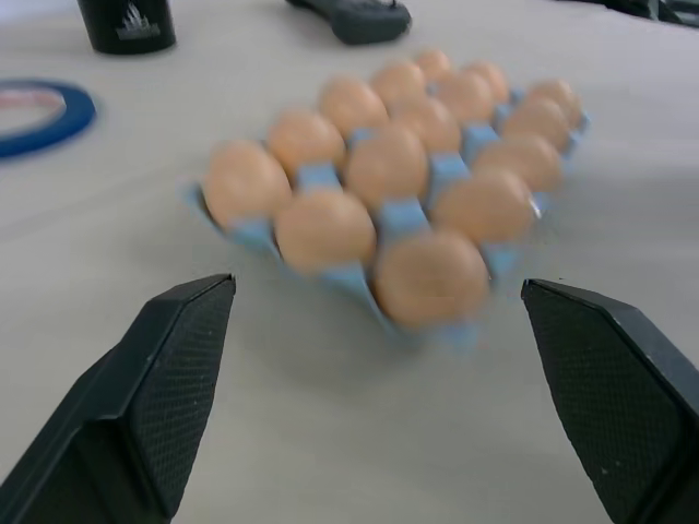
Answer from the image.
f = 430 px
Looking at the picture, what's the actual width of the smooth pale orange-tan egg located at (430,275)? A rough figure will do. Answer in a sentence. The real-world width of the smooth pale orange-tan egg located at (430,275) is close to 4 cm.
